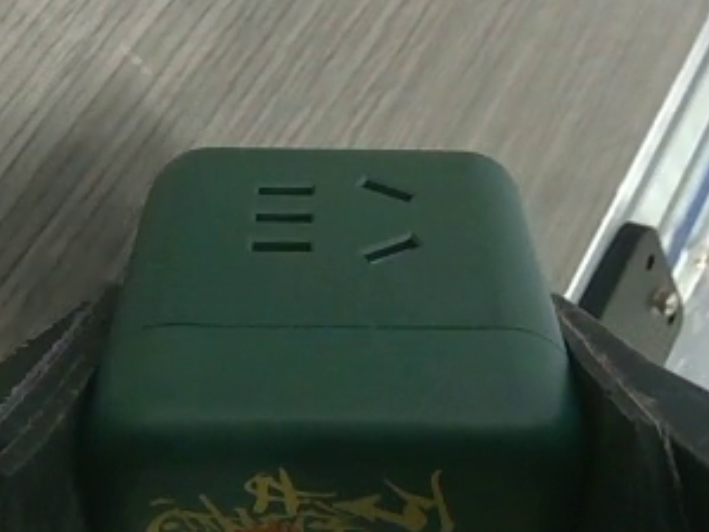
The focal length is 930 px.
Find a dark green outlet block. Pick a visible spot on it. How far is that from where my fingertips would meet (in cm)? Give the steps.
Where the fingertips would meet: at (332, 307), depth ≈ 14.9 cm
Dark green outlet block: at (337, 431), depth ≈ 9.5 cm
Ahead = object depth − fingertip depth = 9.5 − 14.9 = -5.4 cm
Right of the fingertips ≈ 0.2 cm
Down from the fingertips ≈ 0.6 cm
Total distance = √(ahead² + right² + down²) = √((-5.4)² + 0.2² + 0.6²) = 5.4 cm
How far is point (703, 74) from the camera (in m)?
0.359
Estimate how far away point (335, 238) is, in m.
0.120
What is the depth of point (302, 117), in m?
0.194
